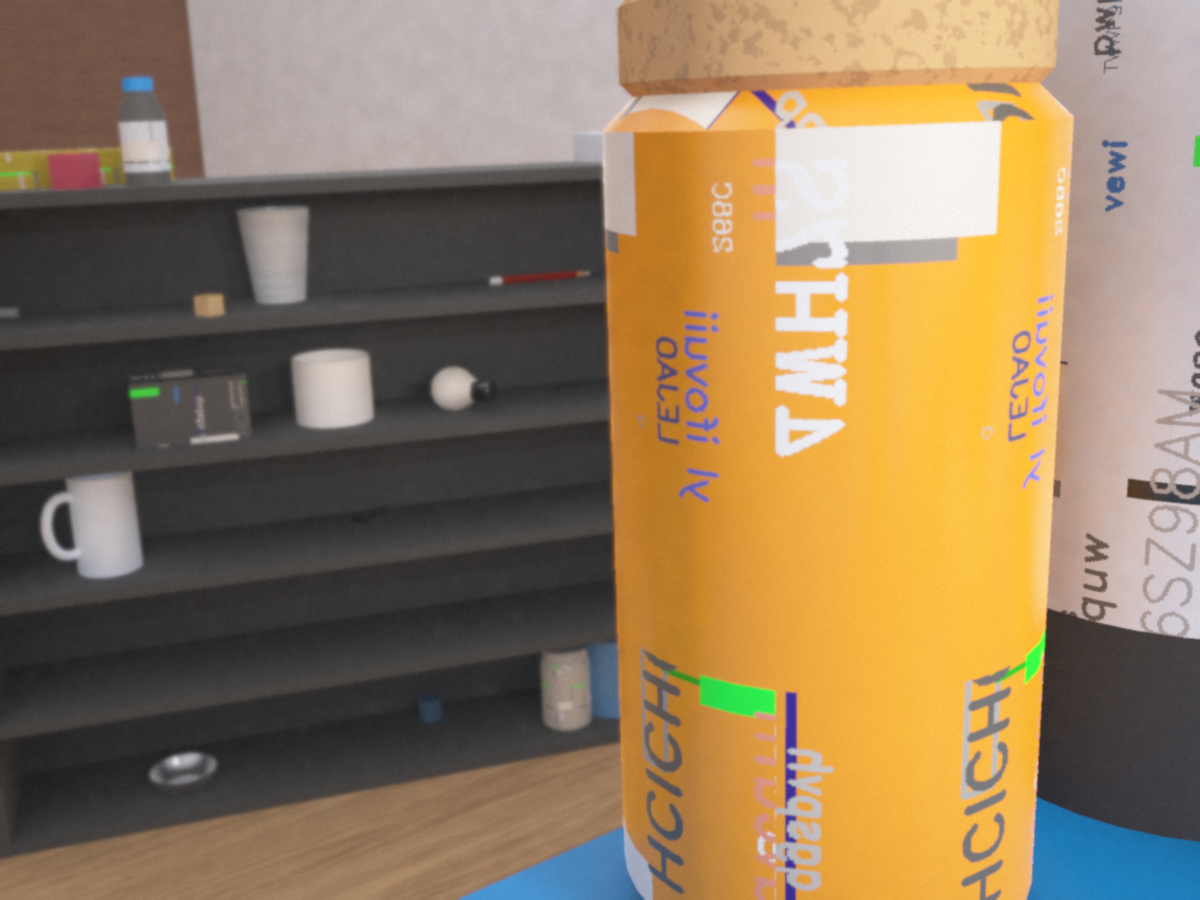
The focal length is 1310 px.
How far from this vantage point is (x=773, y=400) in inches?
7.10

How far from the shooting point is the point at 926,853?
0.197m

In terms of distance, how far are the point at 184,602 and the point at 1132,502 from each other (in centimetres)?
158.1

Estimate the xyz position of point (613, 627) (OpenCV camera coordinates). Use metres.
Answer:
(0.017, 0.228, 1.686)

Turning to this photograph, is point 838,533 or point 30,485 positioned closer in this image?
point 838,533

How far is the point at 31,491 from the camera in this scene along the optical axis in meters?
1.585

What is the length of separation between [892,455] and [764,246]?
34 mm

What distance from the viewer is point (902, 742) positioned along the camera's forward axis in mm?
191

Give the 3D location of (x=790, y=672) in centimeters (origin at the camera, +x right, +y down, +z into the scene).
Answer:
(2.7, 3.2, 19.0)

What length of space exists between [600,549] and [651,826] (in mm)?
1634

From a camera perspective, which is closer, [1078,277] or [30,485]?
[1078,277]

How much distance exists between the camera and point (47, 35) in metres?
3.554

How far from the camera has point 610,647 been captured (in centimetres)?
173.3

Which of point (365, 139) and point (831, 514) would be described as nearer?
point (831, 514)

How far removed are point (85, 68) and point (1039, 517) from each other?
12.932 ft

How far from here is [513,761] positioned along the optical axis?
1.677 m

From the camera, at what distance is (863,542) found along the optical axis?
18.3 cm

